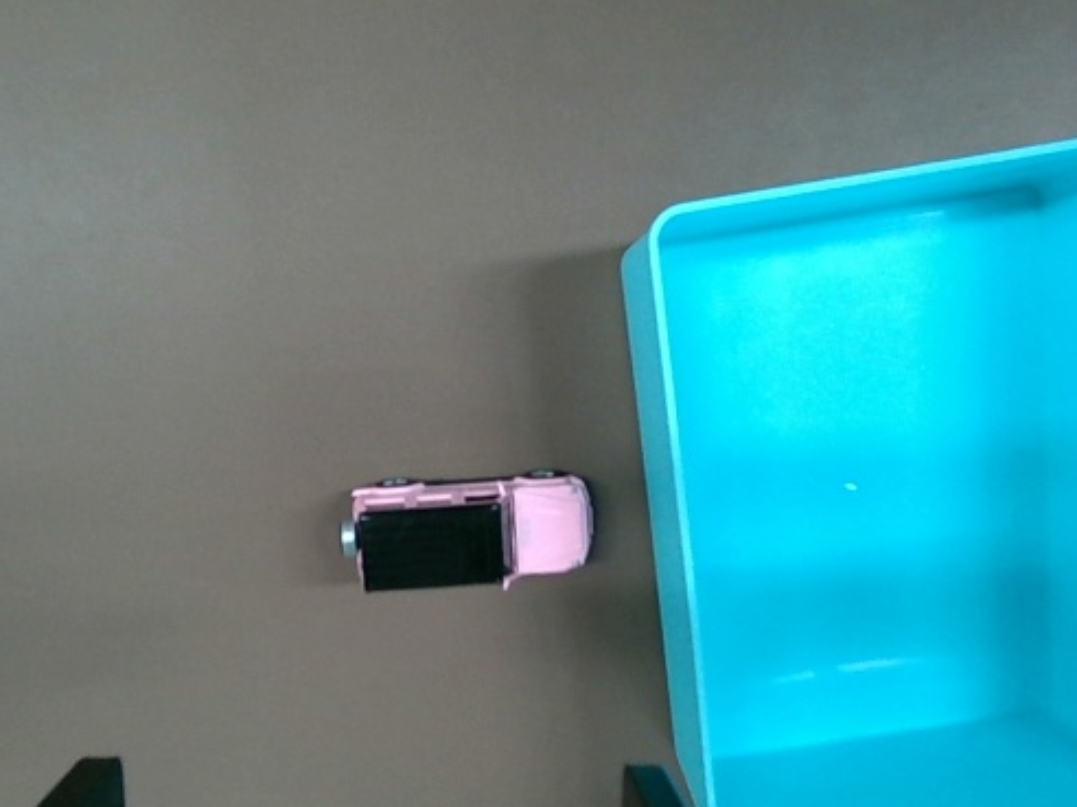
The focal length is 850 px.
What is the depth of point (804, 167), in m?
0.44
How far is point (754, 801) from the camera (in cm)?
45.7
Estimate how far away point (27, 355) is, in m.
0.45
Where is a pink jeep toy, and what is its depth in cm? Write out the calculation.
Pixel: (447, 532)
Endpoints: (342, 537), (591, 525)
Apparent size = √((591 - 342)² + (537 - 525)²) = 249 px
True size ≈ 12.9 cm
Depth = focal length × true size / apparent size = 850 × 12.9 / 249 = 44.0 cm
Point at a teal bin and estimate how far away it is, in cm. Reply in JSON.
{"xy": [881, 357], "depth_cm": 45.3}
